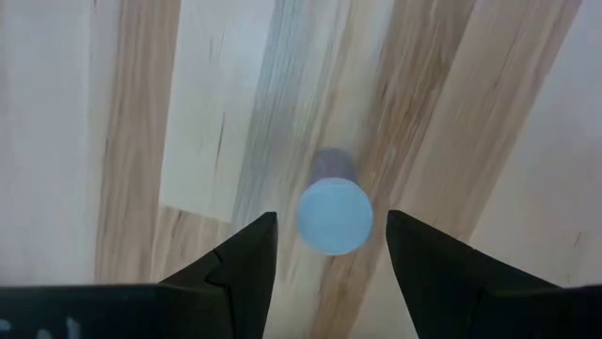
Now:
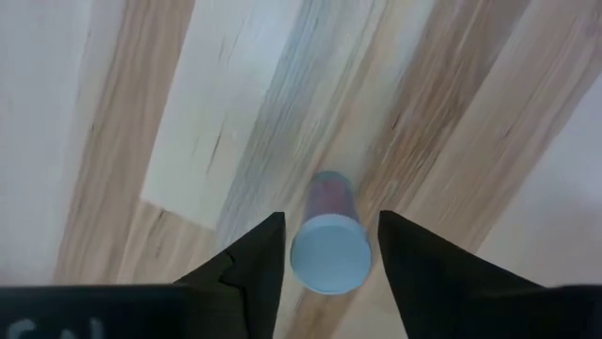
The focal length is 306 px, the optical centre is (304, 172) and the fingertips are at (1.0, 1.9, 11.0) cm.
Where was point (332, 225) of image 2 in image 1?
[334, 187]
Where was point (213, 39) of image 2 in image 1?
[201, 41]
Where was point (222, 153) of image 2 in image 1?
[226, 148]
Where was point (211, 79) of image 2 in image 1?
[205, 79]
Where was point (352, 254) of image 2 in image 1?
[354, 213]
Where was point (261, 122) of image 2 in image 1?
[258, 111]
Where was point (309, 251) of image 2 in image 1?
[313, 216]
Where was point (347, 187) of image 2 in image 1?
[348, 161]
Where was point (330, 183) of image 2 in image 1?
[331, 159]
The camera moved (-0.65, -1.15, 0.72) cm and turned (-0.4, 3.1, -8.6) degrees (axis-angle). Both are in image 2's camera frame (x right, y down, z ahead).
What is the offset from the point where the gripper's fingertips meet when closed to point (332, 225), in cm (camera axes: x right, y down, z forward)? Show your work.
Same point in image 1: (334, 187)
Lens distortion: small
With the camera's turn undone = (334, 187) rotated by (0.4, -3.1, 8.6) degrees = (315, 188)
Parallax in y = 188 - 225 = -37 px
Pixels from centre = 188 - 172 = 16 px
Depth = (focal length * move down - pixels from centre * move ahead) / parallax = (306 * (-1.15) - 16 * 0.72) / (-37) = (-351.9 - 11.52) / (-37) = -363.42 / (-37) = 9.8 cm
Right of the camera = (x - centre x) * depth / focal length = (332 - 304) * 9.8 / 306 = 0.9 cm
Down from the camera = (y - centre y) * depth / focal length = (225 - 172) * 9.8 / 306 = 1.7 cm
Offset = (right, down, depth) - fingertips = (0.9, 1.7, 9.8) - (1.0, 1.9, 11.0) = (-0.1, -0.2, -1.2) cm
Between the fingers? yes
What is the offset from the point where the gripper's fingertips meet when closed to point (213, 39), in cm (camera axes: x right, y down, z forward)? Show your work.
Same point in image 1: (201, 41)
Lens distortion: small
With the camera's turn undone = (201, 41) rotated by (0.4, -3.1, 8.6) degrees = (203, 21)
Parallax in y = 21 - 39 = -18 px
Pixels from centre = 21 - 172 = -151 px
Depth = (focal length * move down - pixels from centre * move ahead) / parallax = (306 * (-1.15) - (-151) * 0.72) / (-18) = (-351.9 - (-108.72)) / (-18) = -243.18 / (-18) = 13.5 cm
Right of the camera = (x - centre x) * depth / focal length = (213 - 304) * 13.5 / 306 = -4.0 cm
Down from the camera = (y - centre y) * depth / focal length = (39 - 172) * 13.5 / 306 = -5.9 cm
Offset = (right, down, depth) - fingertips = (-4.0, -5.9, 13.5) - (1.0, 1.9, 11.0) = (-5.0, -7.8, 2.5) cm
Between the fingers? no
